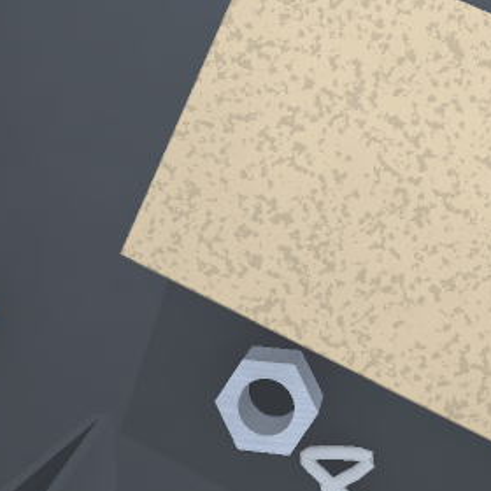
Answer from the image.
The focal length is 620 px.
Give the two-axis move, ignoring depth, that centers the gripper on the box at [470, 214]. (Unit: metres) Leave out the unit. Count right and down as positive. +0.037, -0.009
Along the approach direction, how far is the box at [470, 214] past the fingertips? (Unit: metres) Leave out the unit. 0.110
Is pixel [286, 193] on the gripper's line, within 0.04 meters? Yes.
What is the remaining forward travel for the fingers to reach the nut? (Unit: metres) Leave out the unit. 0.154
By how much, and which way, is the nut off to the side of the gripper? (Unit: metres) Leave out the unit. Use signs: + is right. -0.037
Tell me whether the jaws would still fall short of pixel [286, 193] once pushed 0.058 meters along their axis. Yes.
